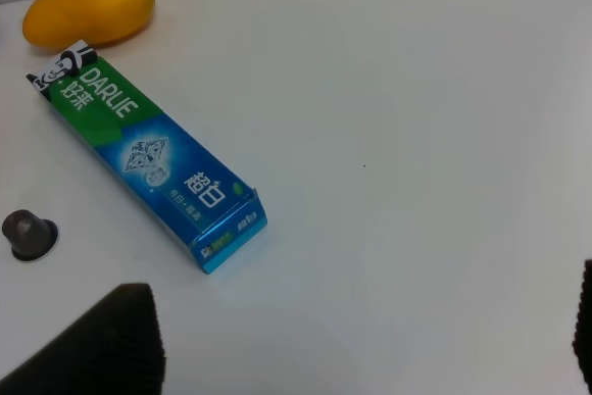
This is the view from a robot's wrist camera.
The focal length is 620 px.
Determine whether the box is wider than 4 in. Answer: no
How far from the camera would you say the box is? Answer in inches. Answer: It's 16.4 in away.
